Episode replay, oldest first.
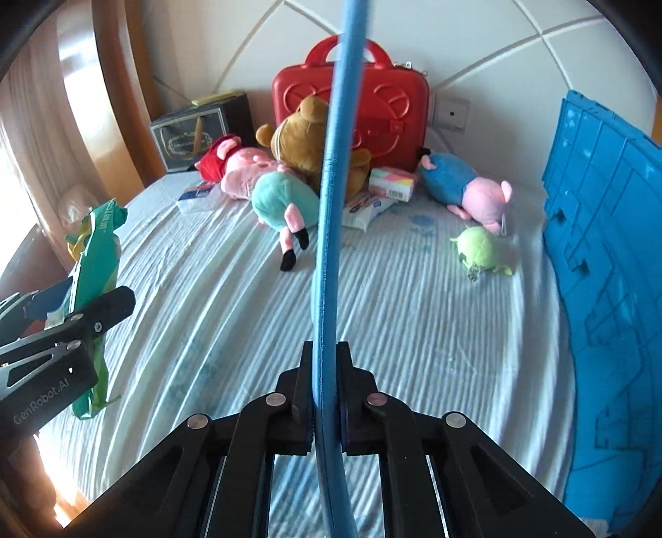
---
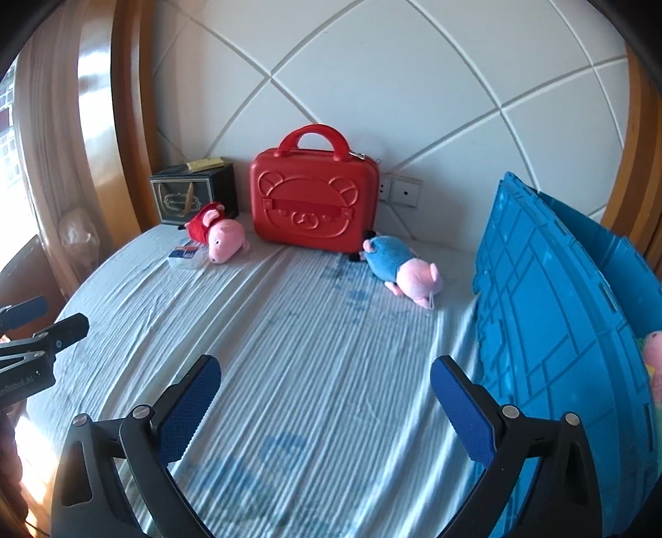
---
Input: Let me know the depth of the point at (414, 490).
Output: 246 mm
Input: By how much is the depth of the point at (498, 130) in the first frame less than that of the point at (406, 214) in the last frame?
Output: 244 mm
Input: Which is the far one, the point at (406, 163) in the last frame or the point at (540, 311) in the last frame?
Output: the point at (406, 163) in the last frame
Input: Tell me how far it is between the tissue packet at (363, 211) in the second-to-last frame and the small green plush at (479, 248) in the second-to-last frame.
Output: 184 mm
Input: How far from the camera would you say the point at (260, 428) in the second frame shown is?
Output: 317 mm
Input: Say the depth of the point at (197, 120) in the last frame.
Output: 620 mm
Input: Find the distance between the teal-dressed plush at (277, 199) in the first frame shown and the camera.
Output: 336 mm
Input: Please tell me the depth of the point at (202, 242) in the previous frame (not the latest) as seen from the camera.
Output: 403 mm
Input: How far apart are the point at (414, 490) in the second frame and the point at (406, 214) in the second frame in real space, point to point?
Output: 646 mm
